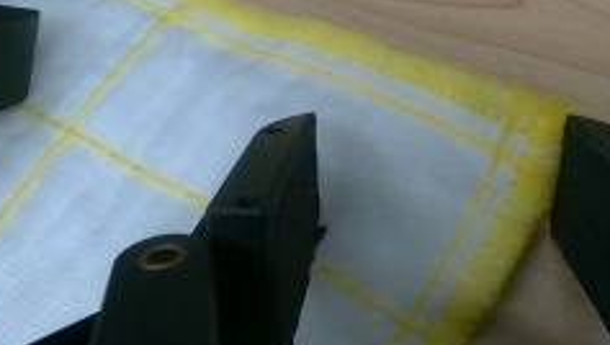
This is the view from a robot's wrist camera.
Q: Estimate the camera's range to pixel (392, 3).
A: 13.3 centimetres
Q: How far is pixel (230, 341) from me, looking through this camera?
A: 7.4 centimetres
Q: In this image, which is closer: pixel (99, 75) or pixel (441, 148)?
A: pixel (441, 148)
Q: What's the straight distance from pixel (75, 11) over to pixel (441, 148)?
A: 10.2 centimetres
